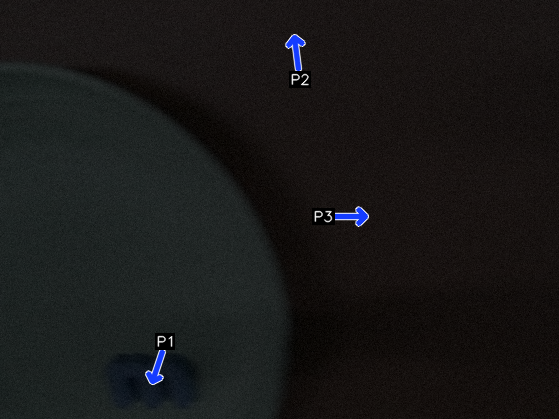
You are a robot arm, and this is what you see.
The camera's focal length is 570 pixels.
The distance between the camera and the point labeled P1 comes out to 0.246m.
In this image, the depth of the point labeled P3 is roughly 0.224m.
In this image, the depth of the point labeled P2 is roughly 0.213m.
